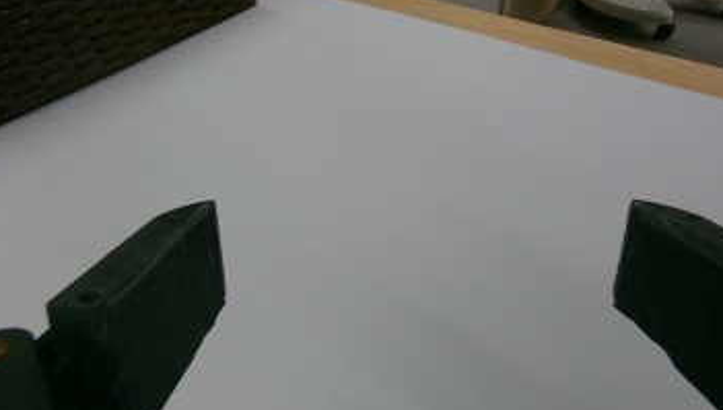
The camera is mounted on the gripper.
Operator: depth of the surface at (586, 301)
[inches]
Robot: Approximately 8.9 in
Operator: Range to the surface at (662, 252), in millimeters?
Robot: Approximately 81 mm
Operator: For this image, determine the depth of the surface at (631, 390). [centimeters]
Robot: Approximately 19.4 cm
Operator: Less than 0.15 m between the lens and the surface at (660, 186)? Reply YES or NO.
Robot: NO
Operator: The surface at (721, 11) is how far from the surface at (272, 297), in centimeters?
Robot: Approximately 214.5 cm
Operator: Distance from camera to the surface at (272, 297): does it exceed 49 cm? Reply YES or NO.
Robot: NO
